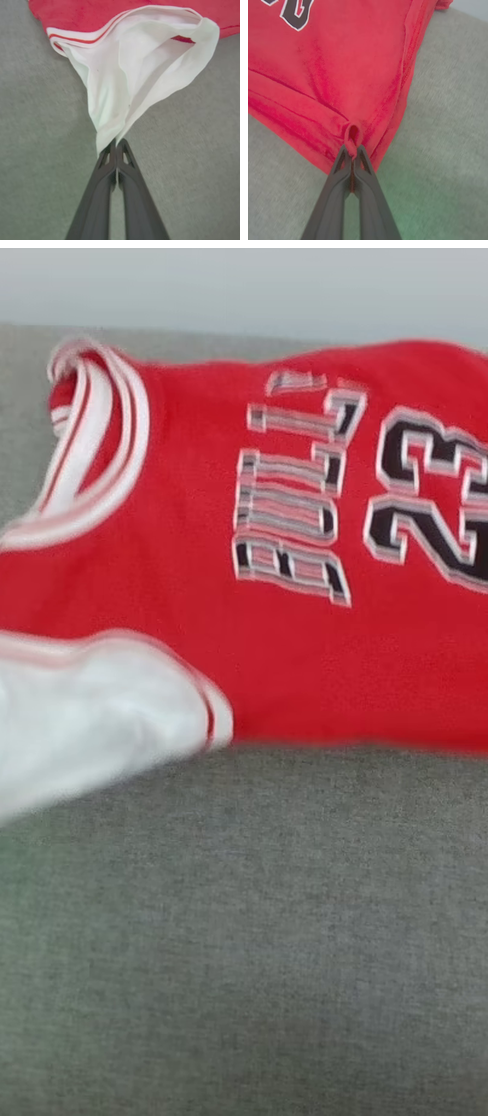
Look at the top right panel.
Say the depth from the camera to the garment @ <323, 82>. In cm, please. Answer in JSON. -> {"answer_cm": 15.1}
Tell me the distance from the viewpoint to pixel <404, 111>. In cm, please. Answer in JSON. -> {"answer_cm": 15.7}
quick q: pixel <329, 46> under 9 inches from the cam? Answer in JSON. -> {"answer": true}
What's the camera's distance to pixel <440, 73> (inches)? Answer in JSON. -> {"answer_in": 7.0}
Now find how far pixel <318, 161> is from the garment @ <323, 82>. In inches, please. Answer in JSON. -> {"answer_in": 2.8}
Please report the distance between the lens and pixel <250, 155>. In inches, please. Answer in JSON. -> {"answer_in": 5.3}
